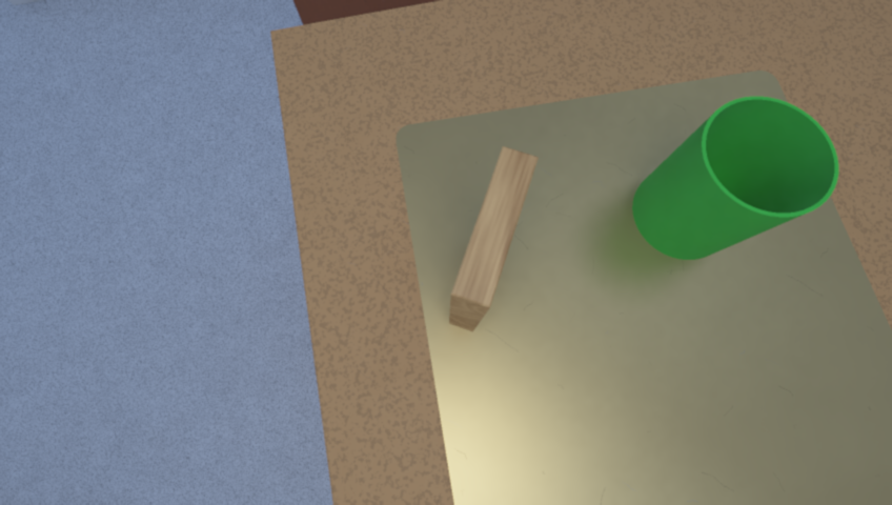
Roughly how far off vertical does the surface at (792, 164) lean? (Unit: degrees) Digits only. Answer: 0
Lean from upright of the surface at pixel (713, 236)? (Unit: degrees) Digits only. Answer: 0
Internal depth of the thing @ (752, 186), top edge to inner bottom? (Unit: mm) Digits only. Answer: 97
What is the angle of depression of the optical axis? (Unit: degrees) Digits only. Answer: 74
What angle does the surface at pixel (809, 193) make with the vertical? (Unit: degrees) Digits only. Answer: 1
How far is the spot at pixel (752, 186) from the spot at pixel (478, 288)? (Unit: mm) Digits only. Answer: 276
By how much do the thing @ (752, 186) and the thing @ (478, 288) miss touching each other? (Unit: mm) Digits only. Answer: 116
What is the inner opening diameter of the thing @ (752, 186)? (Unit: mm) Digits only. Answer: 82
